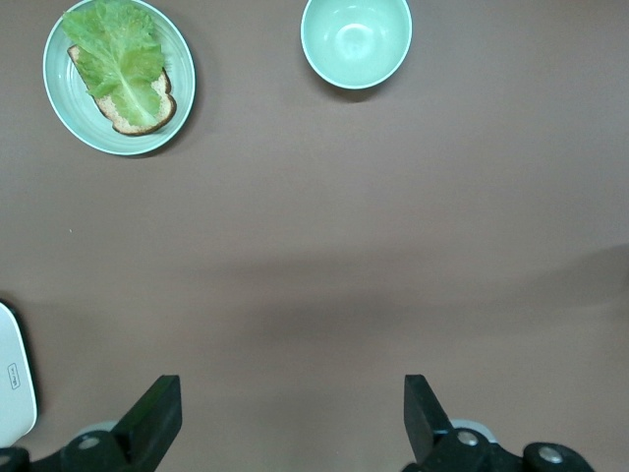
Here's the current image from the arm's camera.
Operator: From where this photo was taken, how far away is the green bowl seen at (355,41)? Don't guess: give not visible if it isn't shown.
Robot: about 50.1 cm
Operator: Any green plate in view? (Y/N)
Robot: Y
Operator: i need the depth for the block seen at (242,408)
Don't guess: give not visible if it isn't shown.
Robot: not visible
